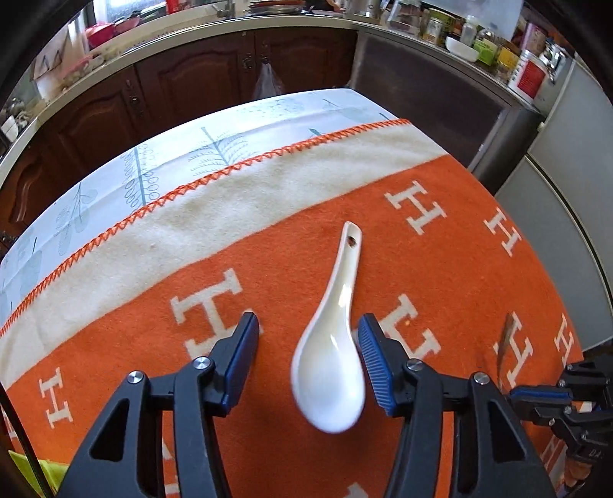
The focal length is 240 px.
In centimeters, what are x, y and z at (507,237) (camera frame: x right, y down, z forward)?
(20.5, -2.3, 17.3)

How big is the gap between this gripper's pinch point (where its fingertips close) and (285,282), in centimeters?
2.5

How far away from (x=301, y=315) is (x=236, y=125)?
217 mm

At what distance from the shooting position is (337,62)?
64.5cm

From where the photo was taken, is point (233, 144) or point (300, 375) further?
point (233, 144)

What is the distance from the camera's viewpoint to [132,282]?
5.07 inches

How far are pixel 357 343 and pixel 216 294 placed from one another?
0.09 meters

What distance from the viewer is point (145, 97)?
17.29 inches

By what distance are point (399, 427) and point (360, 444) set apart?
2.4 centimetres

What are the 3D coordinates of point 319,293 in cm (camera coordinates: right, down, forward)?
(0.8, 1.9, 13.6)

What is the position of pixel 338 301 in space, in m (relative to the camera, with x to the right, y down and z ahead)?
(0.019, 0.023, 0.129)

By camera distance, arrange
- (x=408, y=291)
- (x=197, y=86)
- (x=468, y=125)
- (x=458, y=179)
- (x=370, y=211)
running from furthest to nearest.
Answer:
(x=197, y=86)
(x=468, y=125)
(x=458, y=179)
(x=370, y=211)
(x=408, y=291)

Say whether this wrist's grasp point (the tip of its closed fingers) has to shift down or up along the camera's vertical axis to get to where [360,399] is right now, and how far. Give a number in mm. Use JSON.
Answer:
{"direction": "down", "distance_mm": 35}

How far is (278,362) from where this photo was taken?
0.12 metres

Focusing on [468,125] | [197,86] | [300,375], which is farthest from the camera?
[197,86]

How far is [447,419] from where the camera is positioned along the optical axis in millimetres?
100

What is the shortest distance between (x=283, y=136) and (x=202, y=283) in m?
0.16

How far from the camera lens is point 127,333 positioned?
0.370 feet

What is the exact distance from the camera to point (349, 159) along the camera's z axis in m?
0.20

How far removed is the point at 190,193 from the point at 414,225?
0.18 m

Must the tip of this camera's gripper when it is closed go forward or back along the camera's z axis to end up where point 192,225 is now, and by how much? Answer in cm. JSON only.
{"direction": "forward", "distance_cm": 2.2}

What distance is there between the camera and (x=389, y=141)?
22.1cm

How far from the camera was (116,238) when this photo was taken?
0.471 ft

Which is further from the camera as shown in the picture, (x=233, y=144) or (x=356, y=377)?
(x=233, y=144)

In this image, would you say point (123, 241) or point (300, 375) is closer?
point (300, 375)

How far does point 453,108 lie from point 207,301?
2.294 feet

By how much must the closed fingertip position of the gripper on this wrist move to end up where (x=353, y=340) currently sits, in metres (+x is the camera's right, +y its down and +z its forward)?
(0.025, 0.007, -0.014)
